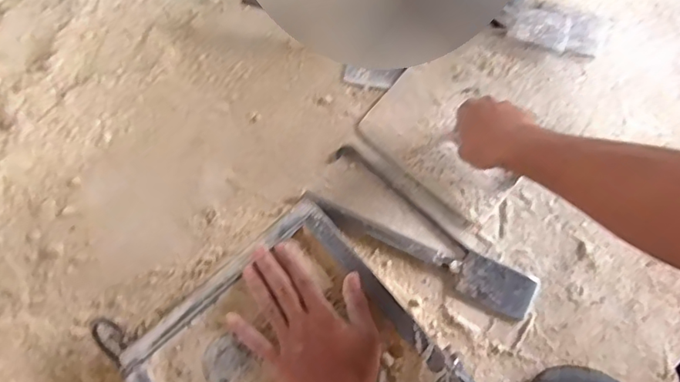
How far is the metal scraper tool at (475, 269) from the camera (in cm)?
64.9
